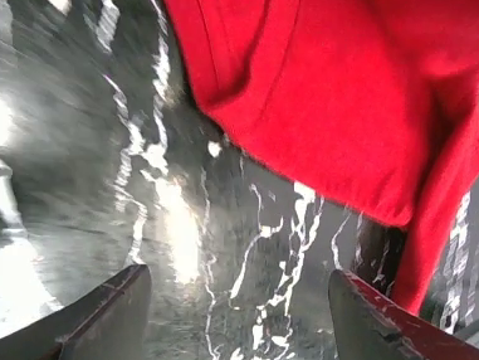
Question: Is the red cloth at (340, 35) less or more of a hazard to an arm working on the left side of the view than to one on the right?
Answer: Less

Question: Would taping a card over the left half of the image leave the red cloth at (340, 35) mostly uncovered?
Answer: Yes

